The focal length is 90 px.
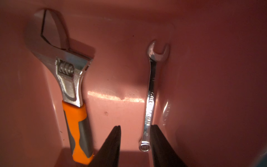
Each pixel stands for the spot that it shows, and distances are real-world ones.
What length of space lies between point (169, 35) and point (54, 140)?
0.18 m

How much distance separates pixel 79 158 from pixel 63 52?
0.421ft

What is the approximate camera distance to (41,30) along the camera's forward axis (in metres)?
0.08

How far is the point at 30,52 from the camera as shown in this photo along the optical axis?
0.08 m

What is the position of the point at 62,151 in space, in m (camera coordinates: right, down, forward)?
(-0.103, 0.096, 0.138)

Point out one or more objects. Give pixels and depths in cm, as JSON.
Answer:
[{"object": "orange handle", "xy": [74, 120], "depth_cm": 10.6}, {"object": "slim silver wrench", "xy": [150, 98], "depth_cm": 11.5}]

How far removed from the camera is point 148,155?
149mm

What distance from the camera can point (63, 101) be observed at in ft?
0.33

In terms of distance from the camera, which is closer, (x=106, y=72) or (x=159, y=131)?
(x=159, y=131)

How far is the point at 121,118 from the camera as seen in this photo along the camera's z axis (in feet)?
0.41

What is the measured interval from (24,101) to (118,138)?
0.09 metres

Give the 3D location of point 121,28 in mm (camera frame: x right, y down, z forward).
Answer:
(-10, -48, 91)

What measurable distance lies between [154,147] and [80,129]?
0.283 ft

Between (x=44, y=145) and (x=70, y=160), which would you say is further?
(x=70, y=160)

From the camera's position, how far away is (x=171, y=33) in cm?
9.3

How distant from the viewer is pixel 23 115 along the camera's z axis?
0.09 meters

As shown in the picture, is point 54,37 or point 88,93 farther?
point 88,93

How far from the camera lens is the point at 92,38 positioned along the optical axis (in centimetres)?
9.2
